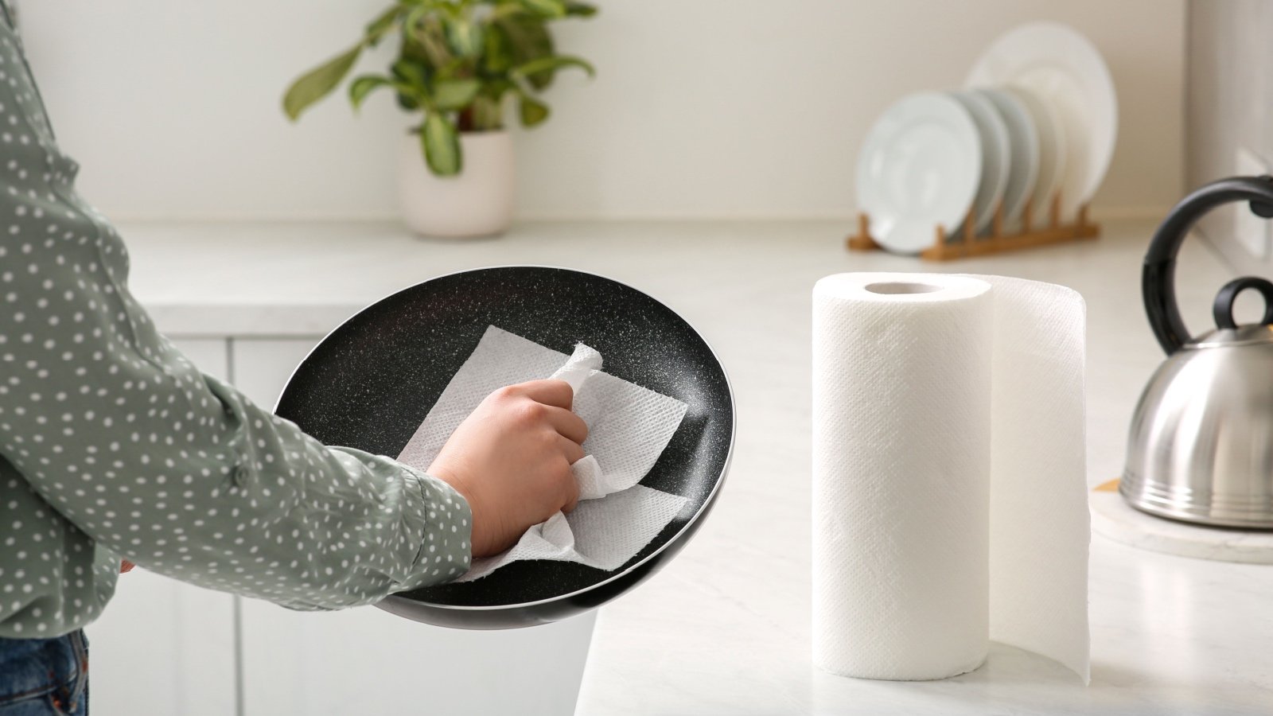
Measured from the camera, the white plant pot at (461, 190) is 7.4 ft away.
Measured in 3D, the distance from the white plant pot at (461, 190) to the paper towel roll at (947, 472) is 3.9 ft.
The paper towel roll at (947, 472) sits 3.8 ft from the camera.
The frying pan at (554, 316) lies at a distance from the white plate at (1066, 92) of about 3.7 ft.
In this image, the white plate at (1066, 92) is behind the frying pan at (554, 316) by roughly 3.1 ft.
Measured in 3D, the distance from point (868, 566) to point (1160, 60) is 4.5 ft.
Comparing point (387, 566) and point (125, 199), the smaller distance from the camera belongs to point (387, 566).
